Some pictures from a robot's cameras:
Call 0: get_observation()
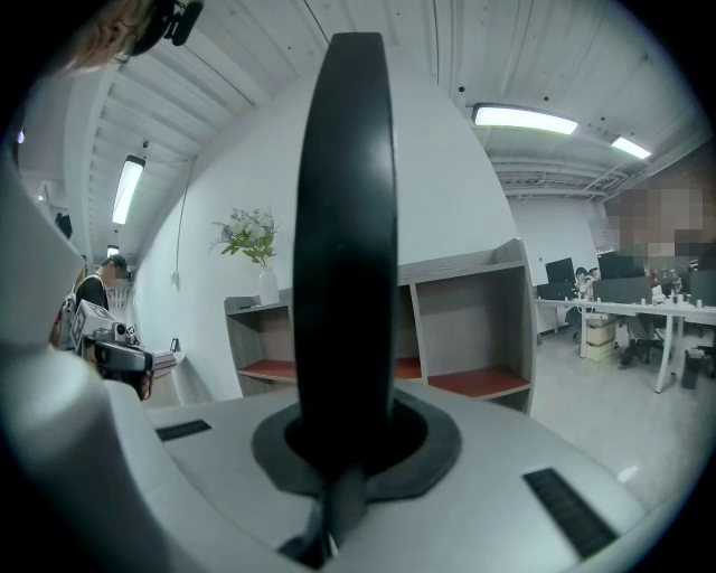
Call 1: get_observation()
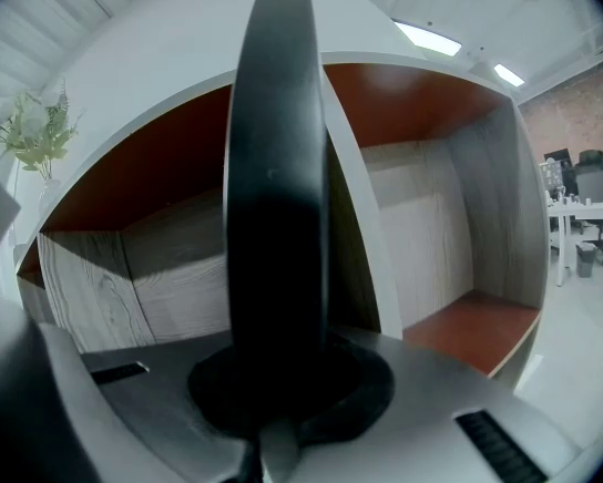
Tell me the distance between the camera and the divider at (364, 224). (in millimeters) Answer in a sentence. The z-distance from the camera to the divider at (364, 224) is 67 mm.
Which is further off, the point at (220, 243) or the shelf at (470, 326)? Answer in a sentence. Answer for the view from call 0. Of the point at (220, 243) and the shelf at (470, 326), the camera is farther from the point at (220, 243).
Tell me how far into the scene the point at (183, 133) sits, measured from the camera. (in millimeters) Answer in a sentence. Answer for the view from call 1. The depth of the point at (183, 133) is 81 mm.
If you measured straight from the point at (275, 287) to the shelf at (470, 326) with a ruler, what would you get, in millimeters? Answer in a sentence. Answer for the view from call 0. The vector from the point at (275, 287) to the shelf at (470, 326) has a length of 600 mm.
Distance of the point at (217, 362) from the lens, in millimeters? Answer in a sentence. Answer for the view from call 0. The camera sees the point at (217, 362) at a depth of 749 mm.
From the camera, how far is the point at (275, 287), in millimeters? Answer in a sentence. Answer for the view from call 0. Seen from the camera, the point at (275, 287) lies at a depth of 525 mm.
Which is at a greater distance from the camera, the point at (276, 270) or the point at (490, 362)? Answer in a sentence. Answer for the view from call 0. Checking the point at (276, 270) against the point at (490, 362), the farther from the camera turns out to be the point at (276, 270).
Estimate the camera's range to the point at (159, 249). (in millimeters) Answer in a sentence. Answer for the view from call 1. The estimated depth of the point at (159, 249) from the camera is 191 mm.
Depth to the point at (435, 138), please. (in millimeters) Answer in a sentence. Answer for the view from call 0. The z-distance from the camera to the point at (435, 138) is 448 mm.
